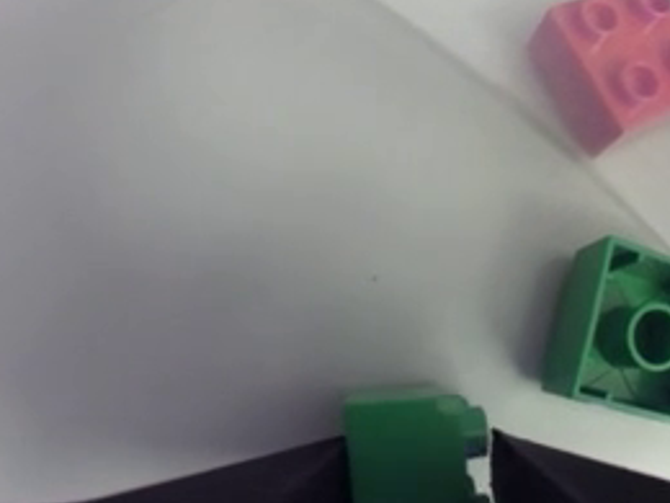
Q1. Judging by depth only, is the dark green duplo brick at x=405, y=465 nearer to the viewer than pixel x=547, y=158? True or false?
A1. True.

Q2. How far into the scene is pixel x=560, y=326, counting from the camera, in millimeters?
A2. 117 mm or so.

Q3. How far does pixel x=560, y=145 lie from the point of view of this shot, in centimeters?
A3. About 13 cm from the camera.

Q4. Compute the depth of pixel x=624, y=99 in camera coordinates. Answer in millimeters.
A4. Roughly 105 mm.

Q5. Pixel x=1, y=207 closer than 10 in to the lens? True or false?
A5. True.

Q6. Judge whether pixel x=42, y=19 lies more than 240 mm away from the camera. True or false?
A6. False.

